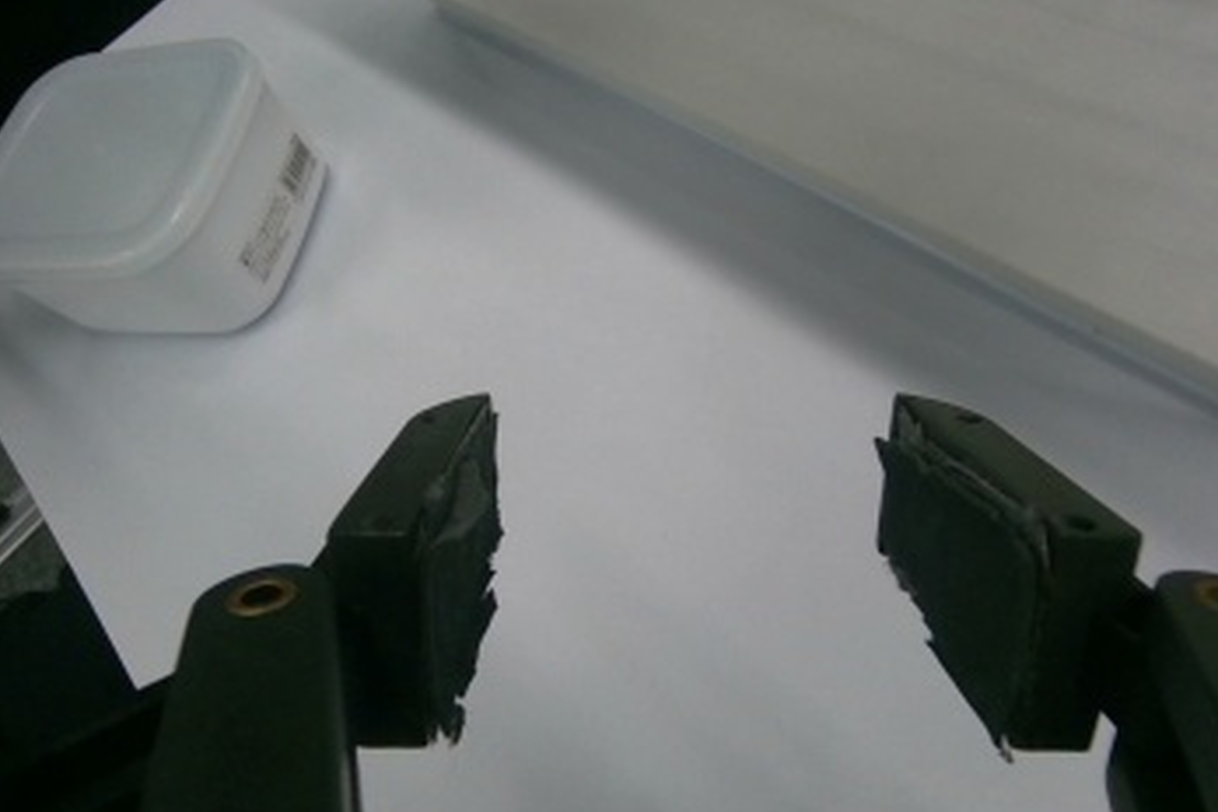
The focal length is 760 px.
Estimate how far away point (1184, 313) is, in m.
0.211
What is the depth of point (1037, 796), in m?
0.187
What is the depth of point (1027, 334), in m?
0.236
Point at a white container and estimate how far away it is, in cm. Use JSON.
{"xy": [148, 183], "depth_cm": 28.2}
